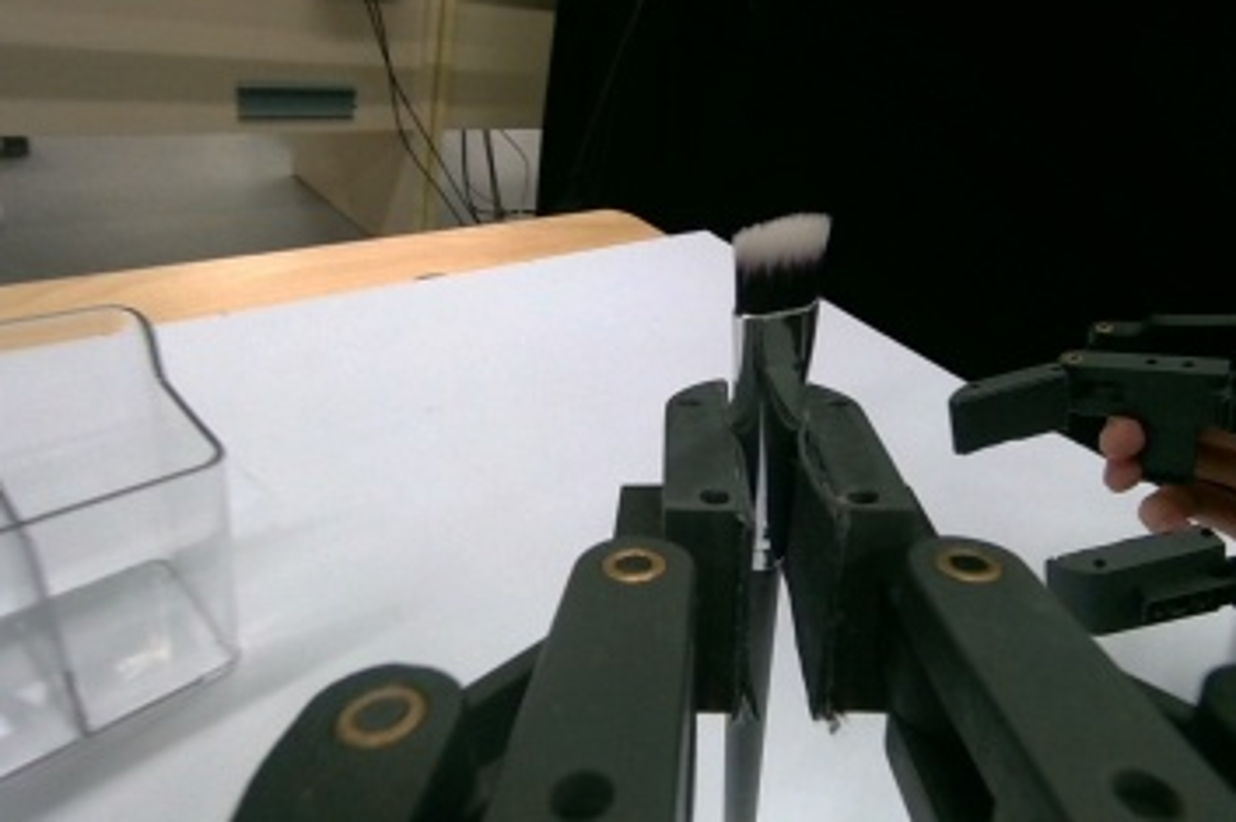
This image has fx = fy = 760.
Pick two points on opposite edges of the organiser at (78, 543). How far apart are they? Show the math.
True size ~ 11.9 cm
Opposite edges: (87, 309), (87, 736)
Apparent size = 736 - 309 = 427 px
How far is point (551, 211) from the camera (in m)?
1.63
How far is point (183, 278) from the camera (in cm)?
44.7
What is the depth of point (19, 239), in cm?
145.7
